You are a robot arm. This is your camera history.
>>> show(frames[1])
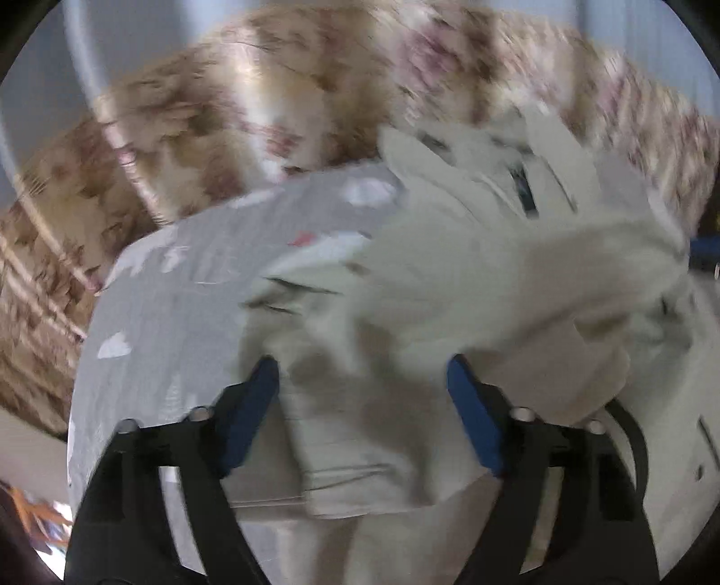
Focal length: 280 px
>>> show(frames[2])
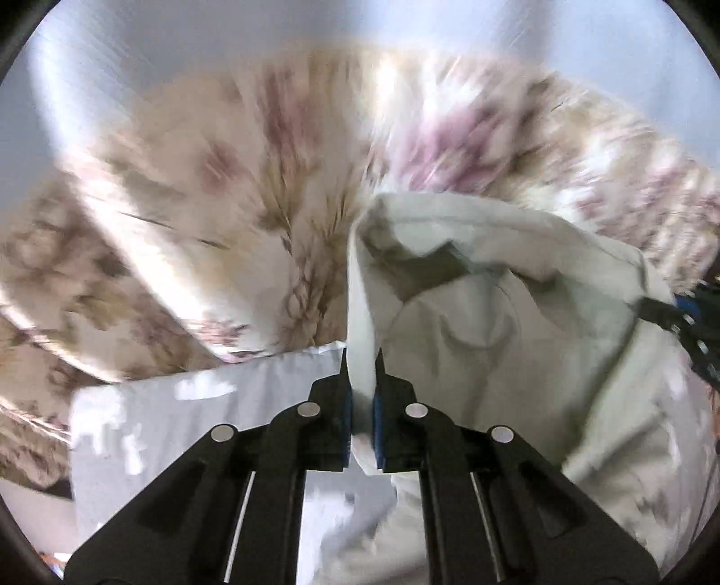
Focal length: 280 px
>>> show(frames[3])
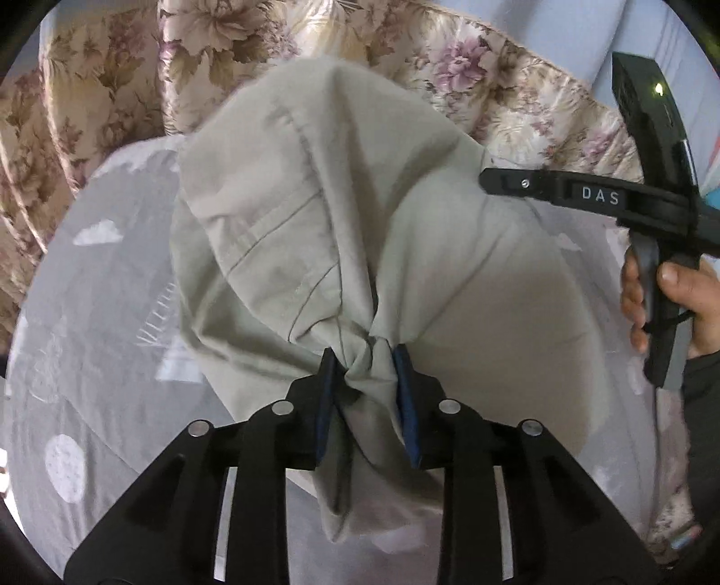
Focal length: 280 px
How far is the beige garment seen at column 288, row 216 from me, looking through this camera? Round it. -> ~12 centimeters
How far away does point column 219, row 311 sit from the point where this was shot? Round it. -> ~14 centimeters
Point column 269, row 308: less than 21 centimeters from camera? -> Yes
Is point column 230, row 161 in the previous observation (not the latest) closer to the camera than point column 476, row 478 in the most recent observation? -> No
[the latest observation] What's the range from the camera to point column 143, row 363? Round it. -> ~14 centimeters
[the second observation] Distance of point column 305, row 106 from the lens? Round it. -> ~19 centimeters
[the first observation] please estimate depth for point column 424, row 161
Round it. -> ~29 centimeters
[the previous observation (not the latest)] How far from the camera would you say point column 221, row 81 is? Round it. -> ~11 centimeters
